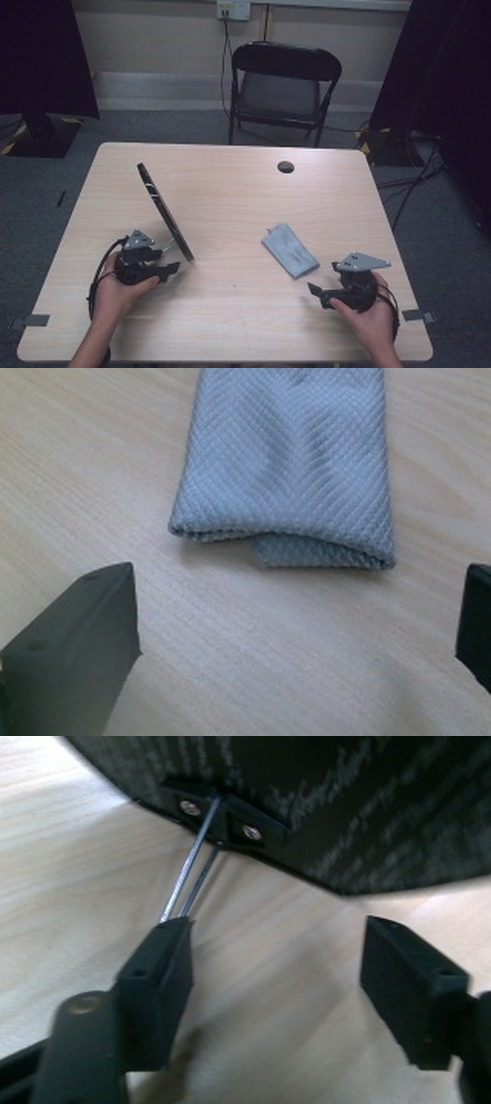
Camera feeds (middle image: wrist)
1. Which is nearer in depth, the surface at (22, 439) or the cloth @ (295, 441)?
the cloth @ (295, 441)
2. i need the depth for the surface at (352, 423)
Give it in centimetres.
about 16.2 cm
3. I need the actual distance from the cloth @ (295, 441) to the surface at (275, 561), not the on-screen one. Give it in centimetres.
about 4.4 cm
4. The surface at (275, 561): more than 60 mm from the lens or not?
yes
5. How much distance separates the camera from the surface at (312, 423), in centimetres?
about 16.1 cm
